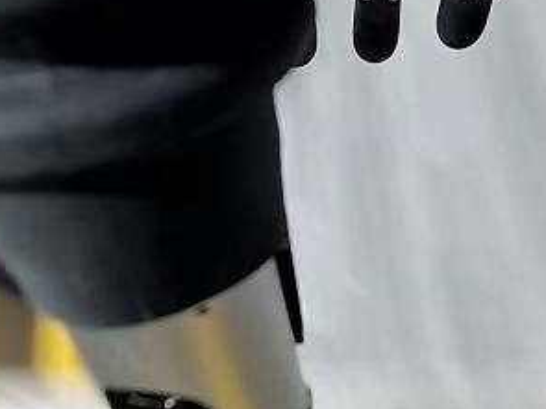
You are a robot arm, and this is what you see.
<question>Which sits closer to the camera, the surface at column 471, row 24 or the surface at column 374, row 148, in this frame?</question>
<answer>the surface at column 471, row 24</answer>
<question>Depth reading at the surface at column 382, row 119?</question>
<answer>~919 mm</answer>
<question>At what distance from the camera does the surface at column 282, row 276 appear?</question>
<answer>~79 mm</answer>
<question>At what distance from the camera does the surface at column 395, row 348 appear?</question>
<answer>~852 mm</answer>
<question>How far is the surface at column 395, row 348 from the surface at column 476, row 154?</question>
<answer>~320 mm</answer>
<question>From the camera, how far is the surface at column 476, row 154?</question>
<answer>~732 mm</answer>
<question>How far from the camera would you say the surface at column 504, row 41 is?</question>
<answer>~702 mm</answer>
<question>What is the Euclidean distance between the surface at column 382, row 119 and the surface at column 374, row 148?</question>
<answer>~52 mm</answer>
